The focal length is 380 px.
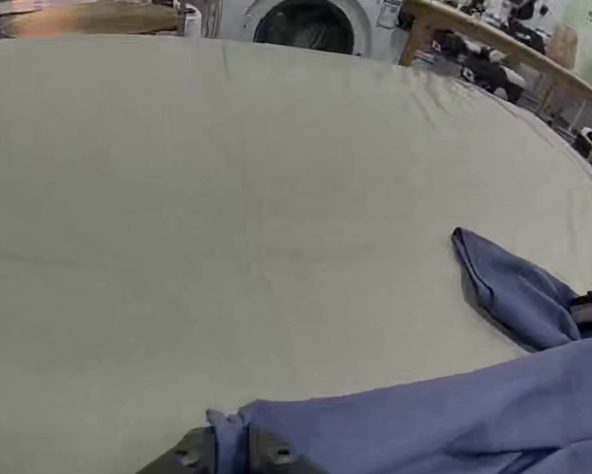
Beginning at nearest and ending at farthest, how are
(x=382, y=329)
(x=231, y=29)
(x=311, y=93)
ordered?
(x=382, y=329) < (x=311, y=93) < (x=231, y=29)

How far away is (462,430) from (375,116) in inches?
18.12

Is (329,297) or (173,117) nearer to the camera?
(329,297)

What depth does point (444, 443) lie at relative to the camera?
5.94 inches

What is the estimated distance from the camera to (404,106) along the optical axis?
1.983ft

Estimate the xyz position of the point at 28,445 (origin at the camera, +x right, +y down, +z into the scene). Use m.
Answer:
(-0.125, 0.100, 0.130)

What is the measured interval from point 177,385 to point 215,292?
0.224ft

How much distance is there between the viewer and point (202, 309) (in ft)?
0.724

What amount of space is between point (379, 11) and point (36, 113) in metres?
1.159

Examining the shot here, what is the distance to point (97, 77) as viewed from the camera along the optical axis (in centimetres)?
44.0

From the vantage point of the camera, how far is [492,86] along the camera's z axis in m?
3.663

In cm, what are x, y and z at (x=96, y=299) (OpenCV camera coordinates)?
(-11.9, 3.7, 20.2)

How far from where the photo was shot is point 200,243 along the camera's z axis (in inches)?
10.25

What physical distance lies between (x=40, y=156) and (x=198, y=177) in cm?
15.2

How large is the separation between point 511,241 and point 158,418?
39.1 centimetres

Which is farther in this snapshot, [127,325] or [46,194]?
[46,194]

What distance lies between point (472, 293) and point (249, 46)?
607mm

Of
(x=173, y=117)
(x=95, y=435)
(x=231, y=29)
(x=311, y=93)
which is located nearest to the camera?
(x=95, y=435)

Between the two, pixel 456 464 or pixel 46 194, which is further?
pixel 46 194

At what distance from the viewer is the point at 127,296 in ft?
0.693

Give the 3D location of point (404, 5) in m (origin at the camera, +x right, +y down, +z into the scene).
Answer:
(0.409, -0.804, 1.155)

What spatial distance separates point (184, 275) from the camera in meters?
0.236

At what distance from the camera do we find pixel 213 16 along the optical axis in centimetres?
109.3
